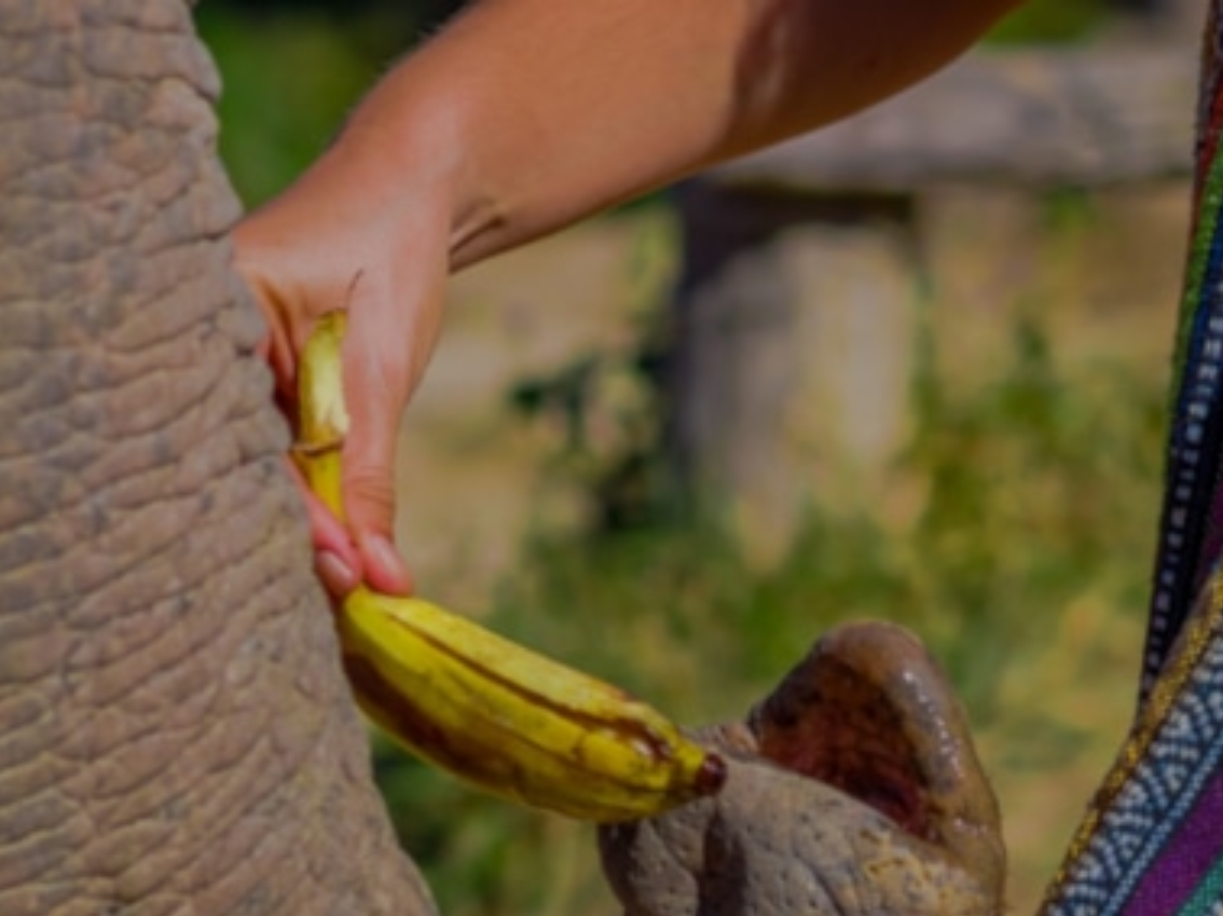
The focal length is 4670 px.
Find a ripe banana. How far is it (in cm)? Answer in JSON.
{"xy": [483, 674], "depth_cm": 128.6}
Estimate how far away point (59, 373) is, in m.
1.129
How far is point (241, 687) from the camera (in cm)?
119.0
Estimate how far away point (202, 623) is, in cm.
117.6
